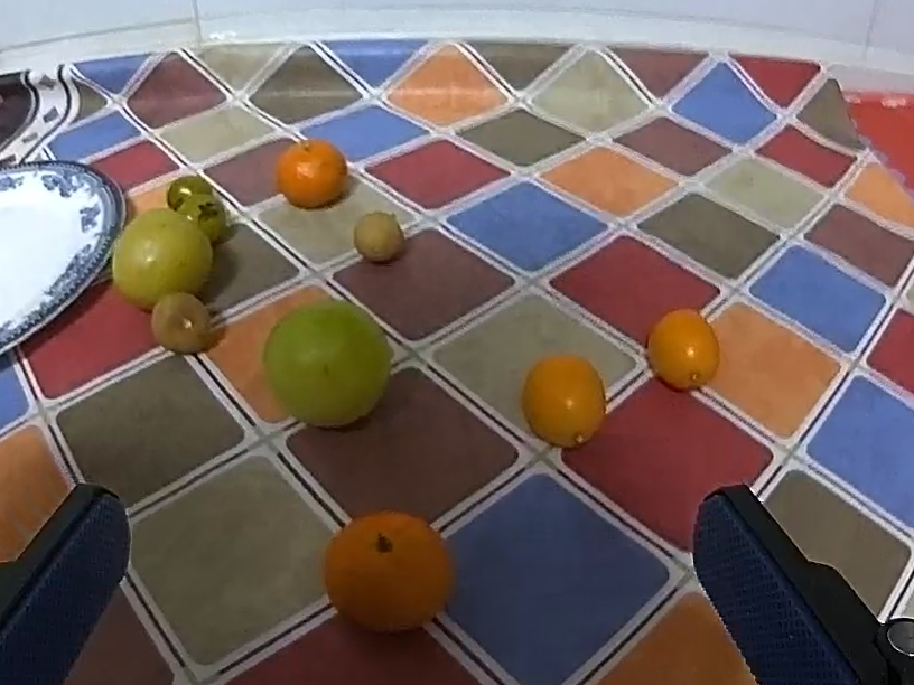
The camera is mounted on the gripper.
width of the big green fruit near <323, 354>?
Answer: Close to 49 mm.
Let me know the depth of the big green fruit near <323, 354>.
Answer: The depth is 257 mm.
